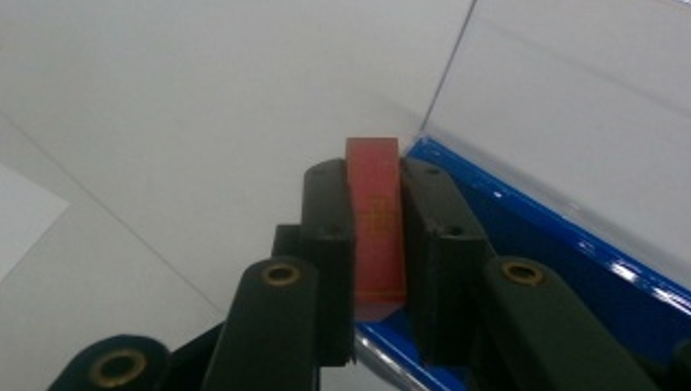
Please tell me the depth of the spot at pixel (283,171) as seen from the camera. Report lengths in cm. 21.8 cm.
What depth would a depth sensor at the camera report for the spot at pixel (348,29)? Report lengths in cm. 26.2 cm.
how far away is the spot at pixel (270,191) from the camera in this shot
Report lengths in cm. 21.3 cm.
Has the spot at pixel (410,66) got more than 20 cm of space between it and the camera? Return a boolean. True
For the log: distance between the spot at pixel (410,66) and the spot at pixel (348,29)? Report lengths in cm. 4.3 cm.
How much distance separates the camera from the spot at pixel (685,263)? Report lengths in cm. 19.3 cm.
